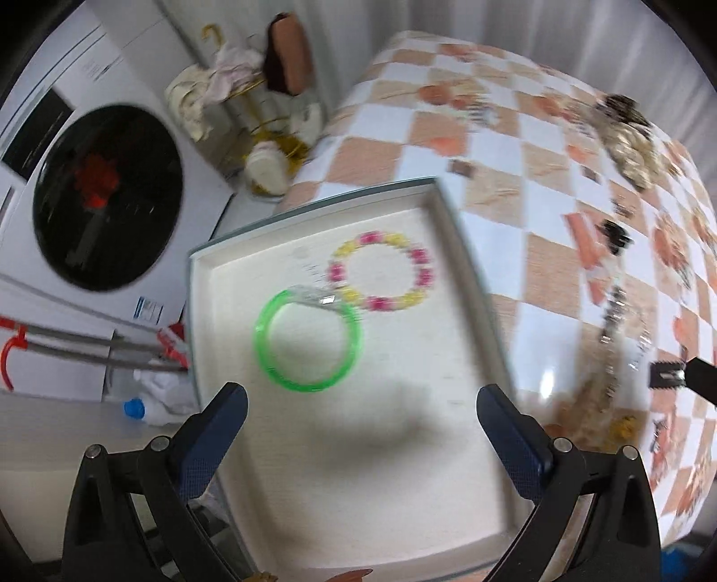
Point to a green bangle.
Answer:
(269, 363)

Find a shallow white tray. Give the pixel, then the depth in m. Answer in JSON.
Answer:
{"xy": [453, 233], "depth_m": 0.184}

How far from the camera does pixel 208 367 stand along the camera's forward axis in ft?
0.618

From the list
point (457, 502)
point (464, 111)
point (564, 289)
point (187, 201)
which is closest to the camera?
point (457, 502)

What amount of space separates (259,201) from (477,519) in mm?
1070

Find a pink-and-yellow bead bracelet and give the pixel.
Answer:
(419, 262)

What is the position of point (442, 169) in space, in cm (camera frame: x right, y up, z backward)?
(7.5, 12.7, -22.8)

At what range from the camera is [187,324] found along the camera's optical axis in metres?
0.181

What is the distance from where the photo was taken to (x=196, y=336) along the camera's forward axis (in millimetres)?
183

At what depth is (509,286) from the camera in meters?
0.196

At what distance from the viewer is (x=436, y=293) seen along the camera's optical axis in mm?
195

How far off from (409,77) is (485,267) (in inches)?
11.26

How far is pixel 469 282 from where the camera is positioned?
0.178 meters

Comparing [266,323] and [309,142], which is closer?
[266,323]

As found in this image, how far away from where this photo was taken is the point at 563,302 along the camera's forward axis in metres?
0.186

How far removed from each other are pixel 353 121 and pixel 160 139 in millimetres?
645

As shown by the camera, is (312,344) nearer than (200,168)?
Yes

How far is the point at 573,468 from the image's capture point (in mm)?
50

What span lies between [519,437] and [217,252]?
23.3cm

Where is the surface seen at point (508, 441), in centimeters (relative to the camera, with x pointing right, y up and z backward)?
(5.0, -4.6, -7.6)

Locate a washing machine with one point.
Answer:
(108, 197)
